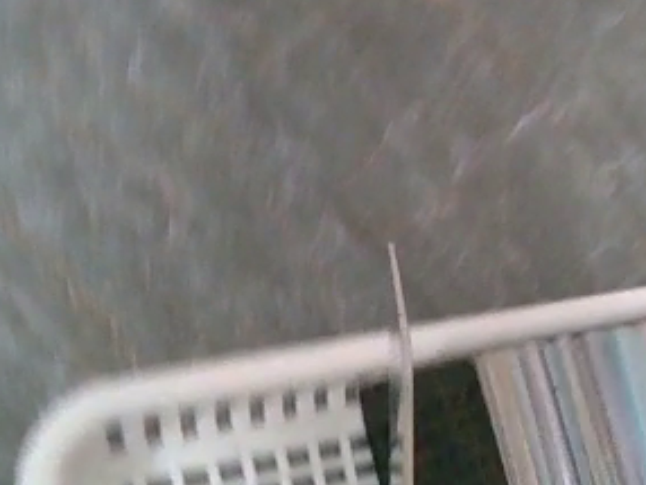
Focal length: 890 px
Q1. Can you measure point (249,445) to point (321,10)?
(A) 34 mm
(B) 89 mm
(C) 143 mm
(D) 55 mm
A1. C

Q2. Tell me the distance between the camera and point (439,32).
(A) 174 mm
(B) 98 mm
(C) 308 mm
A2. C

Q3. If I'm looking through this camera, how far away is point (251,303)?
(A) 179 mm
(B) 264 mm
A3. B

Q4. Can you tell me whether point (610,398) or point (321,10) is closer to the camera?
(A) point (610,398)
(B) point (321,10)
A4. A

Q5. Distance from camera: which is greater, point (249,445) or point (455,253)?
(A) point (249,445)
(B) point (455,253)
A5. B

Q6. How far is point (251,303) to point (455,253)?
(A) 262 mm
(B) 70 mm
(C) 505 mm
(D) 136 mm
A6. B

